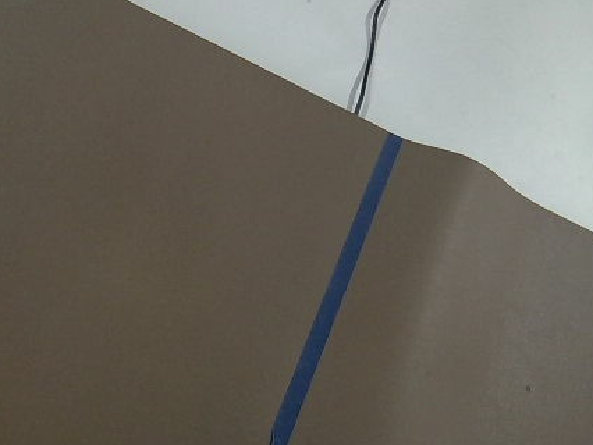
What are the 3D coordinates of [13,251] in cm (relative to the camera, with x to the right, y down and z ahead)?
(-14.1, 1.4, 31.8)

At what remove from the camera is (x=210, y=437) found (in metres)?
0.307

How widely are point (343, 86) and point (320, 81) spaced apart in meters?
0.020

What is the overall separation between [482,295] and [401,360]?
0.067 m

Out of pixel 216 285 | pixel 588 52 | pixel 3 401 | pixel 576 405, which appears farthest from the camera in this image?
pixel 588 52

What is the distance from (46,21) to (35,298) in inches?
6.52

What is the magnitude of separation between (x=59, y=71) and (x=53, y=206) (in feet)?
0.271

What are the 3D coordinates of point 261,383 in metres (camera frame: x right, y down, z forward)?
(-0.018, 0.081, 0.324)

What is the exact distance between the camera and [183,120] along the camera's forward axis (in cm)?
37.2

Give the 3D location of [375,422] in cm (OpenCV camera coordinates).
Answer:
(4.1, 10.3, 33.1)

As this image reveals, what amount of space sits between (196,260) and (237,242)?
2.5 centimetres

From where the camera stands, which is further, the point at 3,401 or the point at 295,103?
the point at 295,103

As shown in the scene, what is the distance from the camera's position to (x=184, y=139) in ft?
1.204

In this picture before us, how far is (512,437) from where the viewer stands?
1.139 ft

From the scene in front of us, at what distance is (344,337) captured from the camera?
34.5 cm

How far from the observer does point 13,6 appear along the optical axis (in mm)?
372

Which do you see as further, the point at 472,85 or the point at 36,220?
the point at 472,85

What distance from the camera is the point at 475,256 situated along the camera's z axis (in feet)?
1.264

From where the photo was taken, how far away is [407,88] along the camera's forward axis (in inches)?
22.17

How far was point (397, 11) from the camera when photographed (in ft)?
1.956

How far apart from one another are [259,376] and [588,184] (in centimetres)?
38.7

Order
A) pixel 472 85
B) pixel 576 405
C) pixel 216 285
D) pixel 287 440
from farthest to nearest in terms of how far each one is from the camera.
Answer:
pixel 472 85 → pixel 576 405 → pixel 216 285 → pixel 287 440

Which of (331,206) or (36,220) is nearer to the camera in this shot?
(36,220)
